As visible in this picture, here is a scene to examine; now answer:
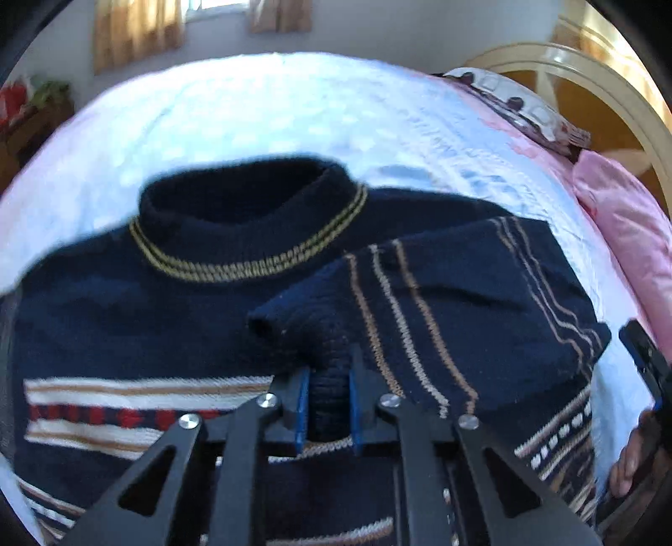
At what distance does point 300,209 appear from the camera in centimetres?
16.9

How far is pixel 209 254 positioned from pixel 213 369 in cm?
7.4

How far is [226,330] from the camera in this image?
14.2 centimetres

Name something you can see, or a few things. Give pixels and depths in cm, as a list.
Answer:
- navy knitted sweater [235, 318]: 14.7 cm
- bed sheet [260, 112]: 31.4 cm

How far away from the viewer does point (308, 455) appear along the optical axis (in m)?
0.113

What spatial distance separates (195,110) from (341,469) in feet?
1.650

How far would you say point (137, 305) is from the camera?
0.140 m

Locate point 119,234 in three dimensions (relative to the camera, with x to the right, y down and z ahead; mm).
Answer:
(-165, -42, 152)

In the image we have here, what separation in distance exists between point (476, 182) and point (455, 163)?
1.65 inches

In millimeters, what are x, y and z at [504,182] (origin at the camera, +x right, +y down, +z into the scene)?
(272, -161, 305)

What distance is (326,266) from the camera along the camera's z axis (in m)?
0.164

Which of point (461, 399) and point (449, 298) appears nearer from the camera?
point (461, 399)

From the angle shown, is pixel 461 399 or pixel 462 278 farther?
pixel 462 278

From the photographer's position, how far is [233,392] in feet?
0.408

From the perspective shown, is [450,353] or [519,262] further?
[519,262]

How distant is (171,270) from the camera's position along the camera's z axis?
0.153m

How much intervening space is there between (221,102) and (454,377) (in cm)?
50.0

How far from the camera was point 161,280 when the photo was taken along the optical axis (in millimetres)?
150
